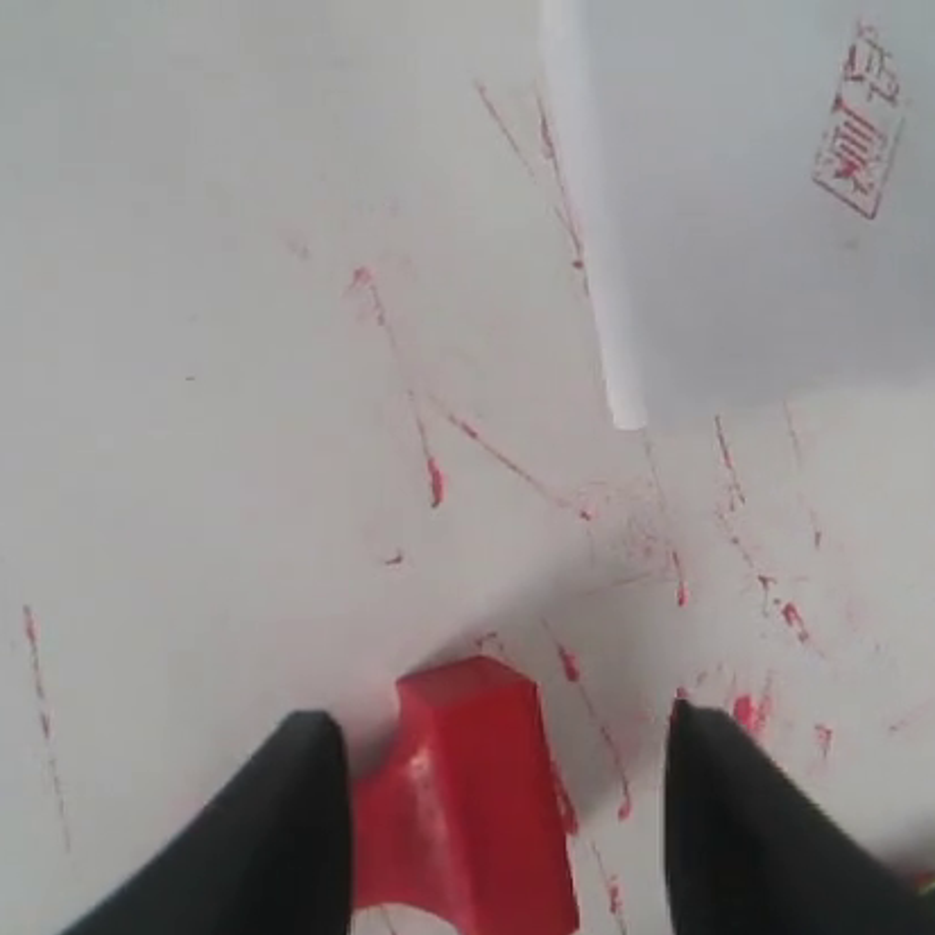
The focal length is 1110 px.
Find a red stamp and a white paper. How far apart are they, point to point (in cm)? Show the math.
Red stamp: at (868, 112), depth ≈ 22.7 cm
White paper: at (827, 191), depth ≈ 22.3 cm
Offset across the image ≈ 1.9 cm
Depth offset = 22.7 − 22.3 = 0.4 cm
Distance = √(offset across the image² + depth offset²) = √(1.9² + 0.4²) = 1.9 cm
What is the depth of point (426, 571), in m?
0.186
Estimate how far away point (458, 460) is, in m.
0.188
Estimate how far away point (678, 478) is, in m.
0.209
